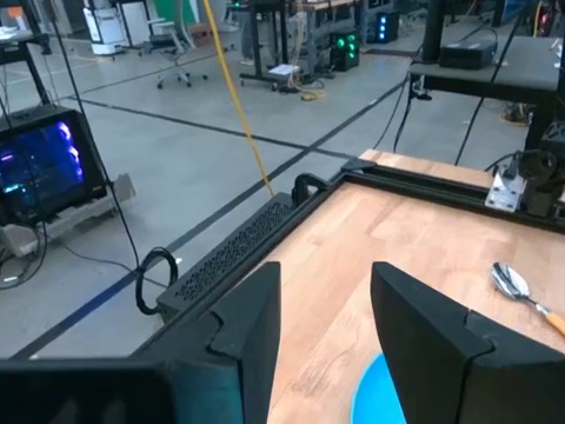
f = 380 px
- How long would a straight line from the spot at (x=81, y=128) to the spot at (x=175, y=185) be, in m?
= 0.732
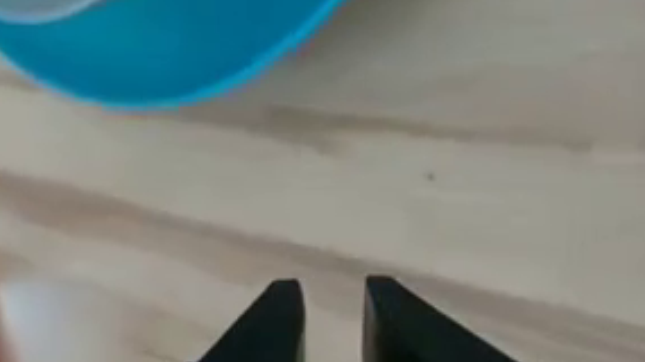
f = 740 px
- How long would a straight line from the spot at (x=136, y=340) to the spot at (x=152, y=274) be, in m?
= 0.041
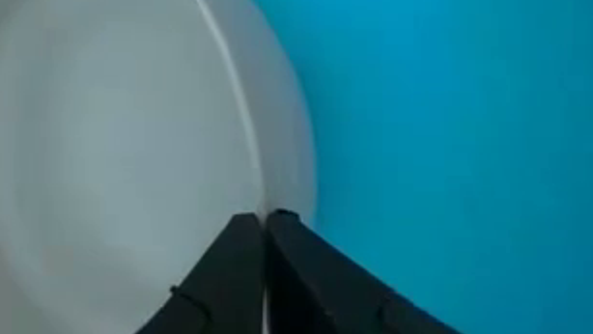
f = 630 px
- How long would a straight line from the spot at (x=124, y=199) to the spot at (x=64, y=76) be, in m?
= 0.040
